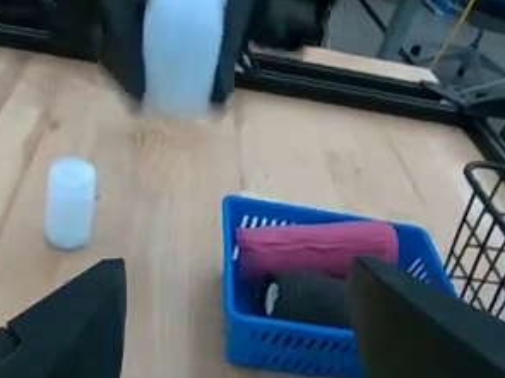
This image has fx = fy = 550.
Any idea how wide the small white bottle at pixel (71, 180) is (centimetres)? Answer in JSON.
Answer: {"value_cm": 3.2}
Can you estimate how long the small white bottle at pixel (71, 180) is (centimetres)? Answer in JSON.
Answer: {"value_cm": 6.8}
